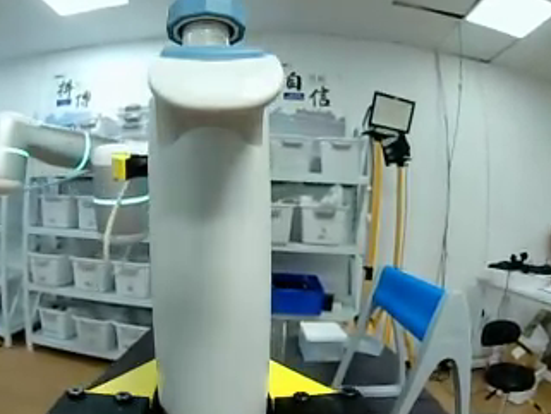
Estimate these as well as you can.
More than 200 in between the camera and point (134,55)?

no

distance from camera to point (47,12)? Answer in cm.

about 210.7 cm

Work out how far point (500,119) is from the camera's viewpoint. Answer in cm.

about 279.1 cm

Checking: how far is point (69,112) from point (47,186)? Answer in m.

about 0.747 m

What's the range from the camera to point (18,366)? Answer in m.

about 1.827 m

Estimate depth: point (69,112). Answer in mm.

about 2711 mm

